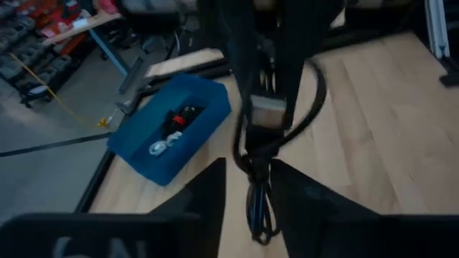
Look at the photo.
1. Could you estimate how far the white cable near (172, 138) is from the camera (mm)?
About 495 millimeters from the camera.
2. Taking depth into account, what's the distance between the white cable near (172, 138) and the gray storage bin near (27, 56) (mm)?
~4769 millimeters
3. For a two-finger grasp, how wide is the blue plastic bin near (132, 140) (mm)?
The blue plastic bin near (132, 140): about 273 millimeters.
